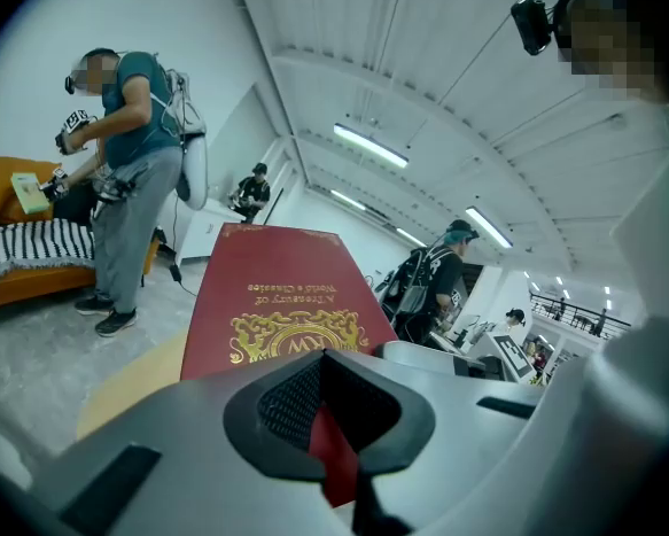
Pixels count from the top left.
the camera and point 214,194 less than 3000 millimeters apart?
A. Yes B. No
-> A.
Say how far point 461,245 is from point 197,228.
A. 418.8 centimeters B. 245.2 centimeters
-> B.
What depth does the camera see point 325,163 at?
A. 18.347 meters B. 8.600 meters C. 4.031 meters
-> C.
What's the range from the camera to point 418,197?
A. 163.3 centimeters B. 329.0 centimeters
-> B.
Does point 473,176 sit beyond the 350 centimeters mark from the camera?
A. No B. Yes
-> A.
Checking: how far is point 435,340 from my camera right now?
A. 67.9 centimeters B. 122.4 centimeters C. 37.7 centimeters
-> B.
